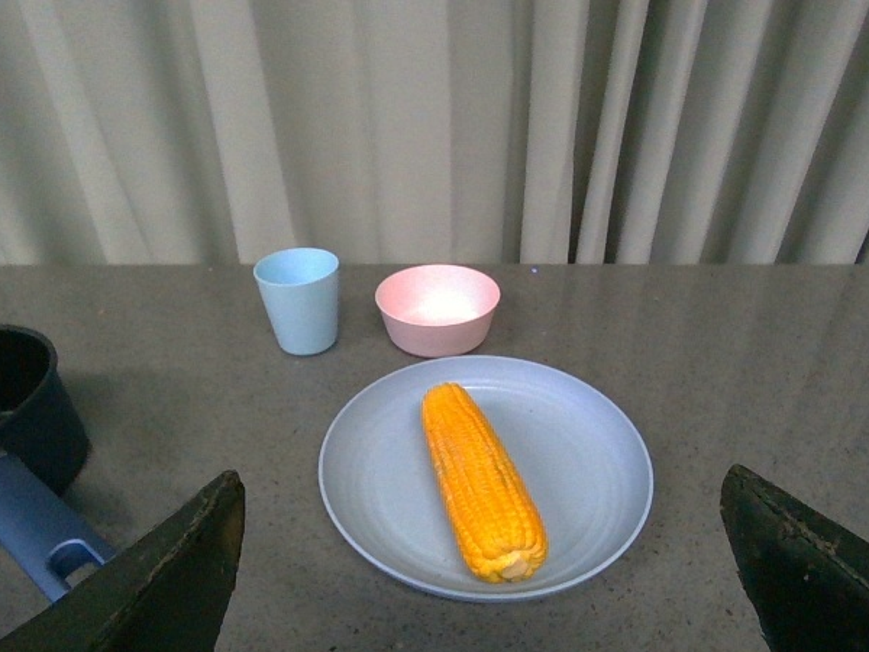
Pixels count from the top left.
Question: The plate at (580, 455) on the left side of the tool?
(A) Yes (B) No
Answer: B

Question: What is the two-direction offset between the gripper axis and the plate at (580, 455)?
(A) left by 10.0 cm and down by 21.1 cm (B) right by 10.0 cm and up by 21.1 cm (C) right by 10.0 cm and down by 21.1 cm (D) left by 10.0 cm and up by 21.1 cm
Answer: C

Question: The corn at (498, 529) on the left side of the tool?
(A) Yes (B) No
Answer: B

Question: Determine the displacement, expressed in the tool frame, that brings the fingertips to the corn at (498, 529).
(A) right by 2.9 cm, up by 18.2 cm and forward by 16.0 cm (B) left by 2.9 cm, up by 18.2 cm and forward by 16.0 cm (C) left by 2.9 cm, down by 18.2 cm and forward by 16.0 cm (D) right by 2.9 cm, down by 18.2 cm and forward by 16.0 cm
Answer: D

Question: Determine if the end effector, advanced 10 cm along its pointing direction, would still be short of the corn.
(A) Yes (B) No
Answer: A

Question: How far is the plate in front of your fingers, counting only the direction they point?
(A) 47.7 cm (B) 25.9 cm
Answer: B

